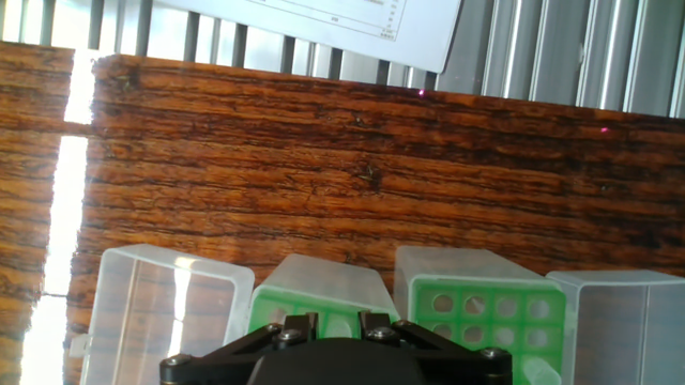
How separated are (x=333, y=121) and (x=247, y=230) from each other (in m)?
0.12

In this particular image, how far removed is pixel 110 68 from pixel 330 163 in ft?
0.64

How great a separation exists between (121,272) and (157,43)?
0.20 metres

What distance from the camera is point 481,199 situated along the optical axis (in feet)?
1.32

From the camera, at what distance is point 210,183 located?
15.91 inches

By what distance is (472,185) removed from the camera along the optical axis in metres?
0.40

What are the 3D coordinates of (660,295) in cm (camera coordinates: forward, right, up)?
(32.0, 20.8, -7.1)

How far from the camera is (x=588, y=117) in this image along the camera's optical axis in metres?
0.40

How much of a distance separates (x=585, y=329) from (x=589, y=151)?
0.469 feet

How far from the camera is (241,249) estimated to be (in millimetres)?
407

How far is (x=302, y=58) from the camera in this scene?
399 mm

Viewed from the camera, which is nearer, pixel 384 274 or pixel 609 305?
pixel 609 305

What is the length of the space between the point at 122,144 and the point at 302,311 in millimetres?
232

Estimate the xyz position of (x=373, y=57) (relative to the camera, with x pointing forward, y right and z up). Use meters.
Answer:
(0.399, 0.022, 0.108)

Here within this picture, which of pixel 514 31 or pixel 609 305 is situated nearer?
pixel 609 305

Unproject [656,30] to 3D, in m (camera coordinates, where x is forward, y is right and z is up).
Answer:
(0.399, 0.256, 0.130)

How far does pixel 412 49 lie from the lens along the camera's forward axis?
1.304ft

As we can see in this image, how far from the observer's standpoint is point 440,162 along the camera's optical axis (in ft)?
1.32

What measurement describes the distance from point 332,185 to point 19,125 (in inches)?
10.38

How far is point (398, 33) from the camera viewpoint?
39.7 cm
